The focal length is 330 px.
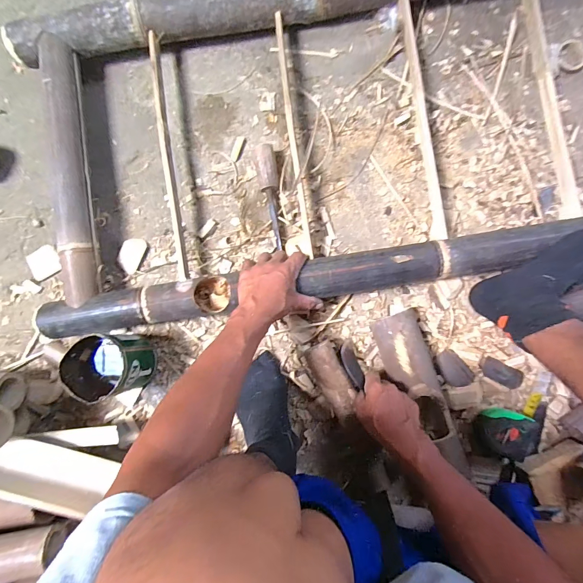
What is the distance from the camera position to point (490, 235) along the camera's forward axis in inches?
21.58

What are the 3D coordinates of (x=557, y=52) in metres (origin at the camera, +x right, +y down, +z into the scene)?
(0.484, -0.434, 0.598)

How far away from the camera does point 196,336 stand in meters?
0.611

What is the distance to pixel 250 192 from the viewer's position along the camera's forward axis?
62.7 centimetres

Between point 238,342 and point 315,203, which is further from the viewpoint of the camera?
point 315,203

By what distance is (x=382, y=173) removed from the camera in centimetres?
62.1

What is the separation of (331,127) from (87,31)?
0.455m

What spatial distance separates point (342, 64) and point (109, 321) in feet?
2.072

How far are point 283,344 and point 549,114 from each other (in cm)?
61.9

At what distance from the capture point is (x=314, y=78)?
24.78 inches

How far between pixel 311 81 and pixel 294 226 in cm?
28.3

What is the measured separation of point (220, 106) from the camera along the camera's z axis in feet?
2.079

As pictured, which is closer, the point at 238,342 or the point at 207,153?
the point at 238,342

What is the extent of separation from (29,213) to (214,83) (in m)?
0.434

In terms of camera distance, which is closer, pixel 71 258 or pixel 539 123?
pixel 71 258

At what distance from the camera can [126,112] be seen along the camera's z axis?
25.16 inches

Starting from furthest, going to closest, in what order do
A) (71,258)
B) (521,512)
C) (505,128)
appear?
(505,128), (71,258), (521,512)

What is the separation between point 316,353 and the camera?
1.810 feet

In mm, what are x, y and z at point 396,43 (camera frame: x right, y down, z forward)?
(199, -470, 623)

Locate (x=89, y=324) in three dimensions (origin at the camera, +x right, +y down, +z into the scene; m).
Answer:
(-0.337, 0.055, 0.547)

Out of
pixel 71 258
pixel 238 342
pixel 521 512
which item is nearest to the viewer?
pixel 238 342

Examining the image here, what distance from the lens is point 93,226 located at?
58.4 cm

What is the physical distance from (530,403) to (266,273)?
516mm
